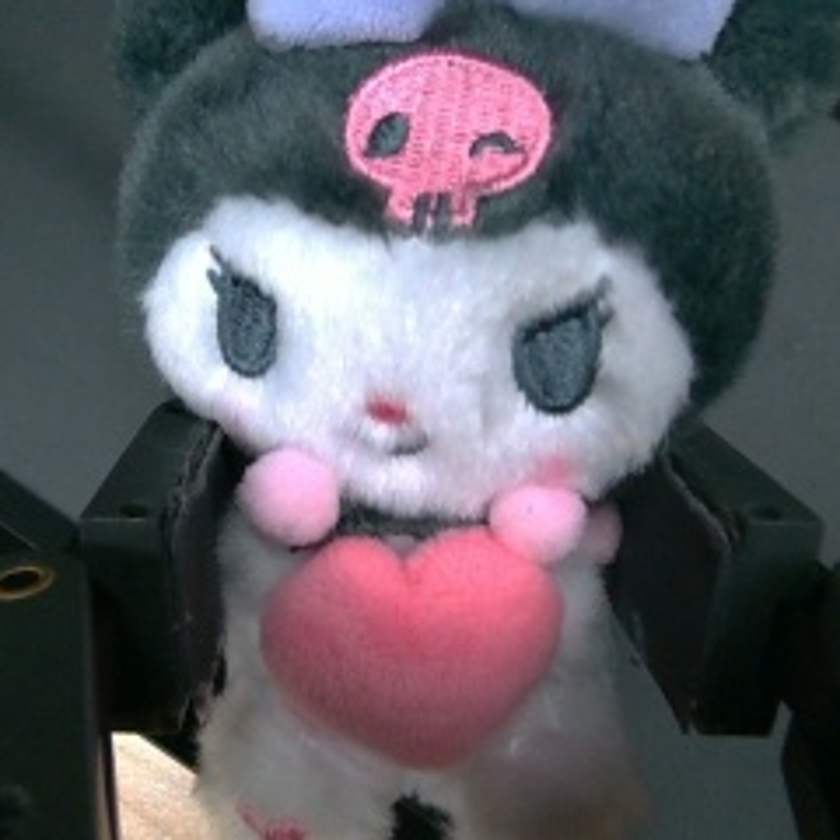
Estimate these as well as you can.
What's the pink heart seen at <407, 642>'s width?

2.5 cm

